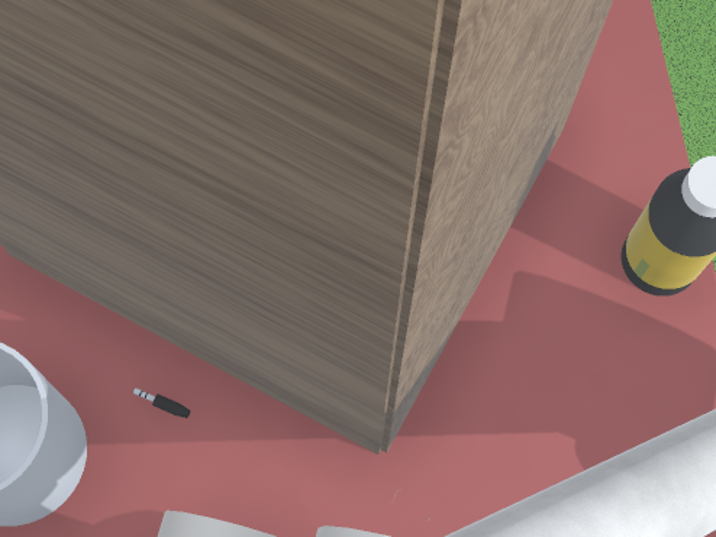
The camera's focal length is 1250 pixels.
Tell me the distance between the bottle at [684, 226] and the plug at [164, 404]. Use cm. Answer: 31.4cm.
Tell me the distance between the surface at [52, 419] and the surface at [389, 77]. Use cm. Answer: 41.6cm.
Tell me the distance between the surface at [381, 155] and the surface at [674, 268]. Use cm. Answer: 42.5cm.
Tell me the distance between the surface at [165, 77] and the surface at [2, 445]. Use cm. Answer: 42.8cm.
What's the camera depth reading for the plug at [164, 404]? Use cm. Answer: 73.5cm.
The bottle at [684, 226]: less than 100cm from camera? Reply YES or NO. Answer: YES.
